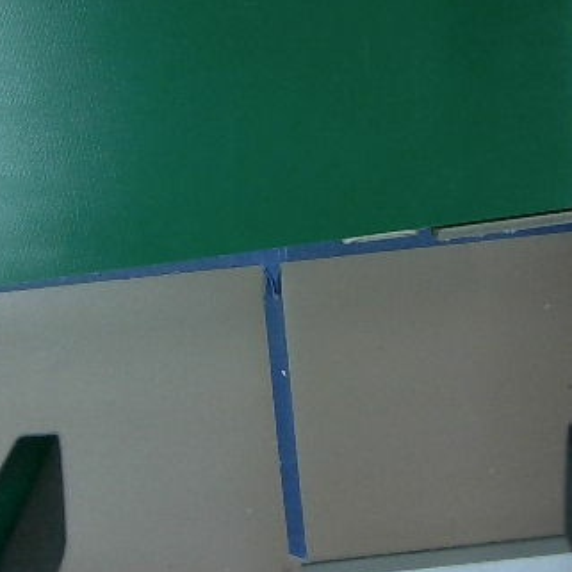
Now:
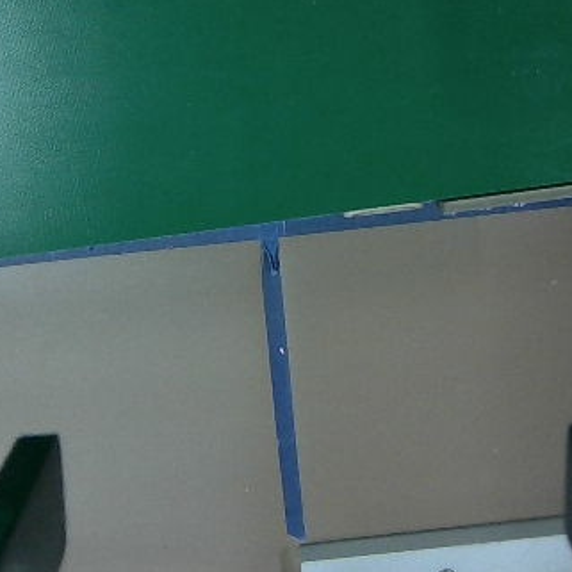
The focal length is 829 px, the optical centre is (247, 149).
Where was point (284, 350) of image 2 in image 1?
[285, 372]
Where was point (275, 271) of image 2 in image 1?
[277, 296]
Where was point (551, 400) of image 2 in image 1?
[545, 421]
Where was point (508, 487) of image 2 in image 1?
[505, 507]
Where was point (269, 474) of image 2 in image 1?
[272, 495]
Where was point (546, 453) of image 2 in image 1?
[541, 474]
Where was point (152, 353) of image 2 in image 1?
[158, 375]
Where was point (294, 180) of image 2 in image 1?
[295, 208]
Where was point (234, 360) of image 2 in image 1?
[237, 382]
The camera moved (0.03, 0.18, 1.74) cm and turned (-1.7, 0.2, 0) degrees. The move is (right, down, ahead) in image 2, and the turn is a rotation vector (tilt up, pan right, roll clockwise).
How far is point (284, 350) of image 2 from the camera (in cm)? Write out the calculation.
Same point in image 1: (285, 372)
Lens distortion: small
With the camera's turn undone = (285, 372) rotated by (1.7, -0.2, 0) degrees = (282, 346)
Shift in y = 346 - 350 = -4 px, too small to triangulate
Depth ≈ 43.3 cm
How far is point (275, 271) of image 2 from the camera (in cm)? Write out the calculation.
Same point in image 1: (277, 296)
Lens distortion: small
With the camera's turn undone = (277, 296) rotated by (1.7, -0.2, 0) degrees = (274, 271)
Shift in x = 274 - 275 = -1 px, too small to triangulate
Depth ≈ 42.0 cm
